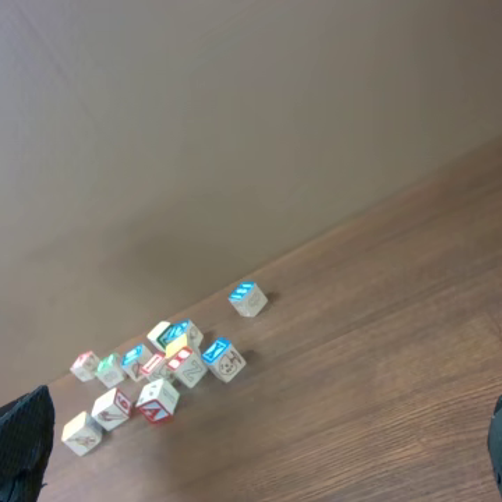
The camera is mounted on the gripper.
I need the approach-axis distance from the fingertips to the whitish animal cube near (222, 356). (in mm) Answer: Around 301 mm to go.
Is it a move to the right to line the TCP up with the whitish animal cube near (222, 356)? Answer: No.
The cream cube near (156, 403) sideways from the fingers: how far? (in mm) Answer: I'd say 120 mm to the left.
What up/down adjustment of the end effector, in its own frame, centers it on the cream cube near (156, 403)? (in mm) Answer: The up/down offset of the cream cube near (156, 403) from the tool axis, in gripper coordinates, is 266 mm down.
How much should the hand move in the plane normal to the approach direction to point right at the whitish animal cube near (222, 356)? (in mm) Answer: Move the gripper 52 mm to the left and 217 mm down.
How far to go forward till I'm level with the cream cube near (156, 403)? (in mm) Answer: I'd say 285 mm.
